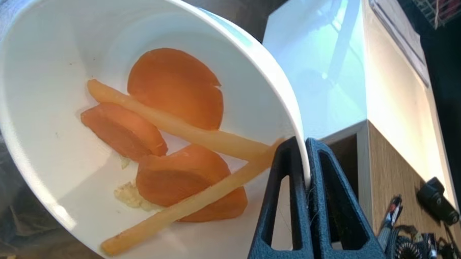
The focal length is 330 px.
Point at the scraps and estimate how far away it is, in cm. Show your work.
Location: (174, 90)
Opposite edges: (147, 52), (201, 221)
Apparent size = sqrt((201 - 147)^2 + (221 - 52)^2) = 177 px
Actual size ≈ 8.4 cm
Distance from the camera = focal length * actual size / apparent size = 330 * 8.4 / 177 = 15.7 cm
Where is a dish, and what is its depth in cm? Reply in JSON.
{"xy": [47, 144], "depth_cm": 13.9}
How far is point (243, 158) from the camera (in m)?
0.143
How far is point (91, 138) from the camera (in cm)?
15.3
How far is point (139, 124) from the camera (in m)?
0.145
